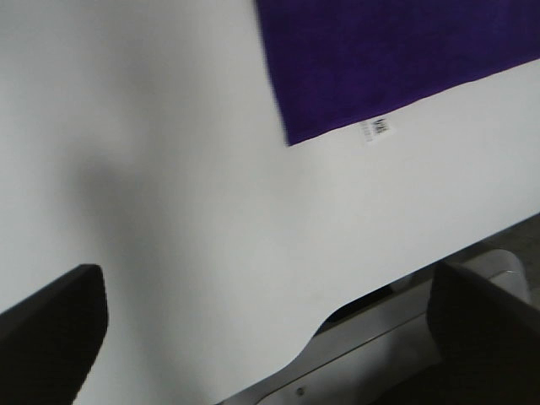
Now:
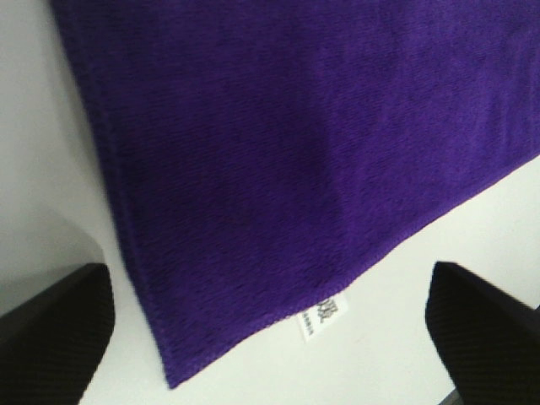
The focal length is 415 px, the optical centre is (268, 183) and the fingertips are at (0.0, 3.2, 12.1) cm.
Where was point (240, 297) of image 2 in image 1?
[326, 105]
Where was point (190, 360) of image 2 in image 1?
[298, 134]
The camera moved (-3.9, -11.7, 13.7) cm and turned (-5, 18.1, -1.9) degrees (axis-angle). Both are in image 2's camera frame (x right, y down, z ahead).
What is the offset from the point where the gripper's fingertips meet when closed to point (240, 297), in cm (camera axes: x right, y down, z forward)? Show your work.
Same point in image 1: (326, 105)
Lens distortion: small
Without the rotation = (326, 105) rotated by (5, -18.1, 1.9) degrees = (197, 66)
Shift in y = 66 - 297 = -231 px
Pixels from centre = 66 - 183 = -117 px
Depth = (focal length · move down - pixels from centre · move ahead) / shift = (415 · (-11.7) - (-117) · 13.7) / (-231) = (-4855.5 - (-1602.9)) / (-231) = -3252.6 / (-231) = 14.1 cm
Right of the camera = (x - centre x) · depth / focal length = (240 - 268) · 14.1 / 415 = -1.0 cm
Down from the camera = (y - centre y) · depth / focal length = (297 - 183) · 14.1 / 415 = 3.9 cm
From the fingertips = (right, down, depth) - fingertips = (-1.0, 3.9, 14.1) - (0.0, 3.2, 12.1) = (-1.0, 0.7, 2.0) cm
Is that point where the fingertips would close? no
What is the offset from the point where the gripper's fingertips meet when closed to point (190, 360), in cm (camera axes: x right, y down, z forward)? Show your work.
Same point in image 1: (298, 134)
Lens distortion: small
Without the rotation = (298, 134) rotated by (5, -18.1, 1.9) degrees = (167, 93)
Shift in y = 93 - 360 = -267 px
Pixels from centre = 93 - 183 = -90 px
Depth = (focal length · move down - pixels from centre · move ahead) / shift = (415 · (-11.7) - (-90) · 13.7) / (-267) = (-4855.5 - (-1233)) / (-267) = -3622.5 / (-267) = 13.6 cm
Right of the camera = (x - centre x) · depth / focal length = (190 - 268) · 13.6 / 415 = -2.6 cm
Down from the camera = (y - centre y) · depth / focal length = (360 - 183) · 13.6 / 415 = 5.8 cm
From the fingertips = (right, down, depth) - fingertips = (-2.6, 5.8, 13.6) - (0.0, 3.2, 12.1) = (-2.6, 2.6, 1.5) cm
Is that point where the fingertips would close? no
